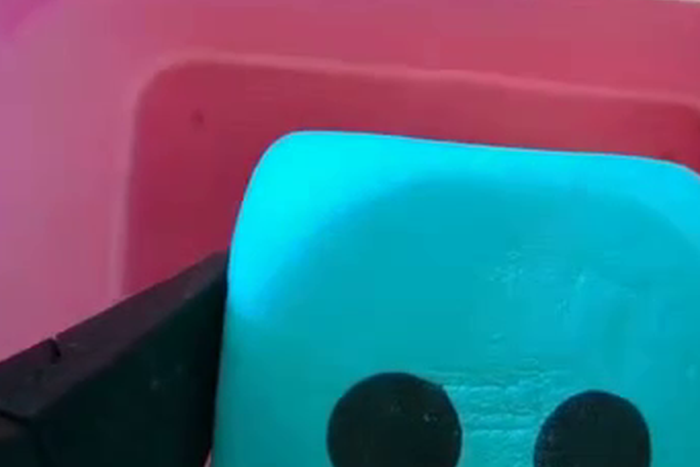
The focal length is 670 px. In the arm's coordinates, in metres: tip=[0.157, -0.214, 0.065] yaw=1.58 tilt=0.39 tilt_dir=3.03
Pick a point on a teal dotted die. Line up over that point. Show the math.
Teal dotted die: pixel (484, 341)
Where the gripper would land: (503, 287)
Offset right in the image ≈ -0.006 m
Offset up in the image ≈ -0.003 m
Image right, in the arm's axes = (cos(yaw), sin(yaw)) = (cos(1.58), sin(1.58)) = (-0.009, 1.000)
Image up, in the arm's axes = (-sin(yaw), cos(yaw)) = (-1.000, -0.009)
Move = offset right · image right + offset up · image up = -0.006 · (-0.009, 1.000) + (-0.003) · (-1.000, -0.009) = (0.003, -0.006) m
New position = tip + move = (0.157, -0.214) + (0.003, -0.006) = (0.160, -0.220) m
Length of the move = √(0.003² + (-0.006)²) = 0.007 m
Lined up before moving (within 0.02 m)? 0.007 < 0.02, so yes
